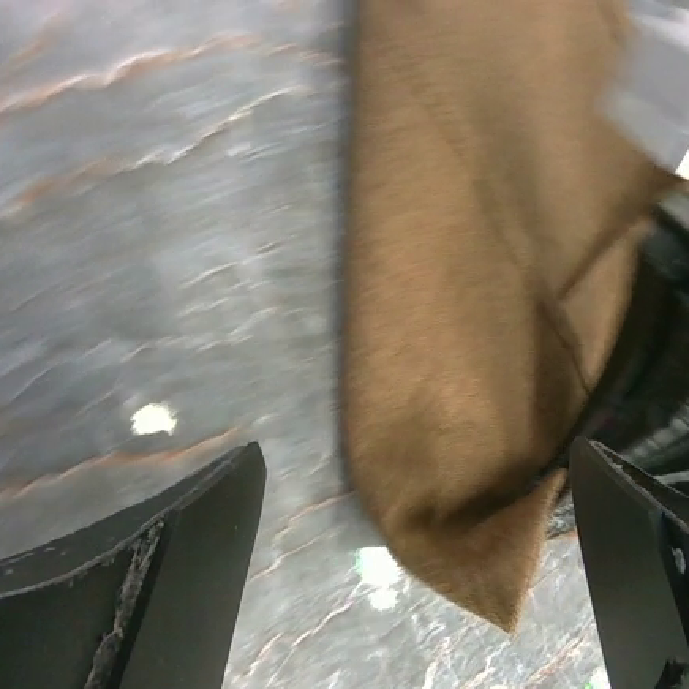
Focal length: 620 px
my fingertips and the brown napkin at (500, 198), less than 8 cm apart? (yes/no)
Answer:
No.
